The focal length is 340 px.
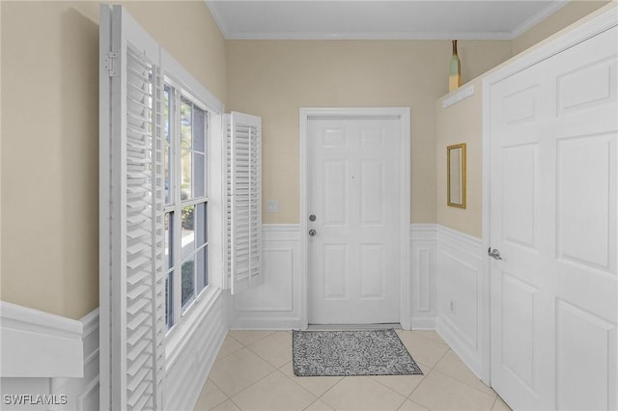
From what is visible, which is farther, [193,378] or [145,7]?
[193,378]

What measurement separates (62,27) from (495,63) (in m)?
3.39

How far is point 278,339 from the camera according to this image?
3.04 meters

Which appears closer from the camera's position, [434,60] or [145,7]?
[145,7]

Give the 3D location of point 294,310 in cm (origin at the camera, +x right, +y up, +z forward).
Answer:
(-14, -101, 326)

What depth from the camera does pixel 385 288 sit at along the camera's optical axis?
3.32m

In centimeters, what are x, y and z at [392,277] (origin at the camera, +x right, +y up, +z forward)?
(82, -70, 332)

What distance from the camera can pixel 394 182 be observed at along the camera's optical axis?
129 inches

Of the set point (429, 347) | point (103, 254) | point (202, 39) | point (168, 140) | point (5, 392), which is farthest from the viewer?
point (429, 347)

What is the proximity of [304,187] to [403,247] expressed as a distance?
1.09 metres

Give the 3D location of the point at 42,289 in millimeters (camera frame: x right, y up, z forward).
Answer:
(-720, -228, 917)

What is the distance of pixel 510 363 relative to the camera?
210 cm

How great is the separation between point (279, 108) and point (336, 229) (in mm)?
1268

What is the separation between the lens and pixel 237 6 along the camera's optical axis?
2670 millimetres

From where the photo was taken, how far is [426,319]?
322 cm

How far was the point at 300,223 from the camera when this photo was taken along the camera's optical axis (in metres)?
3.21

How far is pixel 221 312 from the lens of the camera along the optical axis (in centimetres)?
296

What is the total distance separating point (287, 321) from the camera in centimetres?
325

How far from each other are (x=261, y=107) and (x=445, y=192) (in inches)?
72.5

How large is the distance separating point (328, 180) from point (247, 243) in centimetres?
97

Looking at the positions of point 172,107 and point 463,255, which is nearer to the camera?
point 172,107

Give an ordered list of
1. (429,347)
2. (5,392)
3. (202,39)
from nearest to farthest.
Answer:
(5,392) → (202,39) → (429,347)

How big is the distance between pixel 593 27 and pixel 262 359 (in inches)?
111
